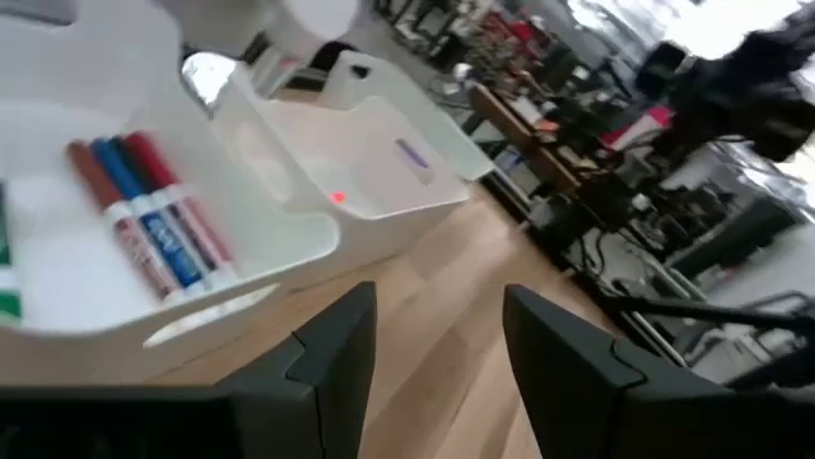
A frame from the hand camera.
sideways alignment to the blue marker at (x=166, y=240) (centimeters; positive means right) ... -14.6
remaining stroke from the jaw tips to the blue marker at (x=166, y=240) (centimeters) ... 11.4
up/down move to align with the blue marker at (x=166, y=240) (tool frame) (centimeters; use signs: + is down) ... 2.6
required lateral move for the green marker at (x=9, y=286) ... left
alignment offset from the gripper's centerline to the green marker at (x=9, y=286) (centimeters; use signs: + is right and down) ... -17.0, 2.0
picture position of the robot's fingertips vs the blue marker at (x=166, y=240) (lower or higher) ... lower
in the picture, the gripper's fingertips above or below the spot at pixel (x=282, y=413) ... above
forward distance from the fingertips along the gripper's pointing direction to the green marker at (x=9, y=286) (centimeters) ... 4.9
